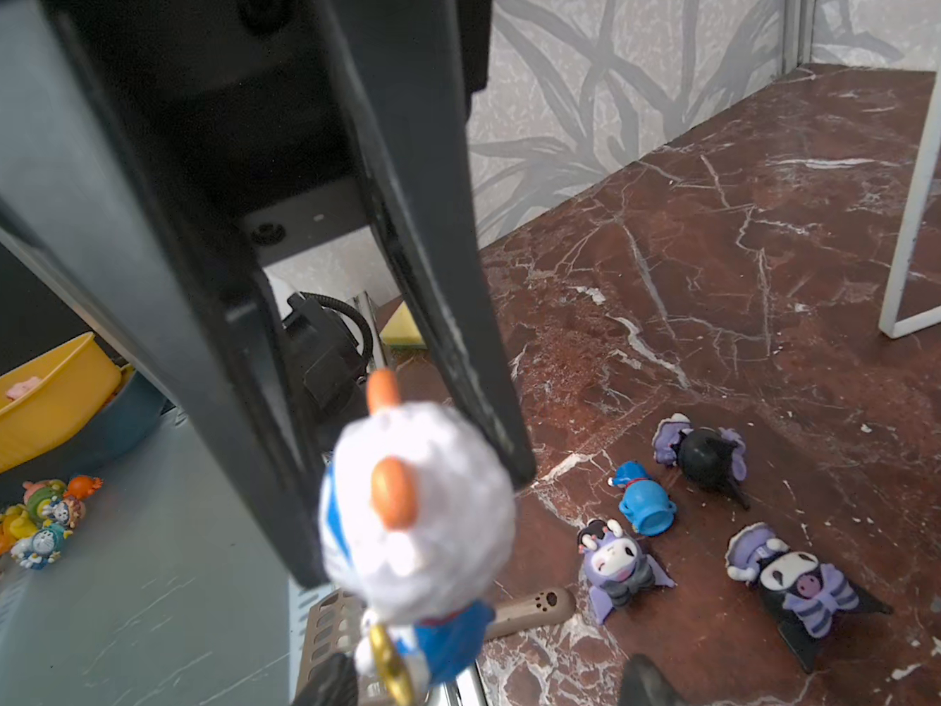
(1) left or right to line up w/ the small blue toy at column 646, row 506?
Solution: right
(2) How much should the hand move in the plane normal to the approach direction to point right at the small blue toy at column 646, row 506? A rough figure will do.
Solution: 11 centimeters right; 10 centimeters down
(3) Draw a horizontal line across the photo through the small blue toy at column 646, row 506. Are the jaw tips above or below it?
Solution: below
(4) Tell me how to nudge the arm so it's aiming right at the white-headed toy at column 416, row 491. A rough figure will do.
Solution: 1 centimeter to the left; 5 centimeters up
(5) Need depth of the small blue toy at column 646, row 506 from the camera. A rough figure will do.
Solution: 30 centimeters
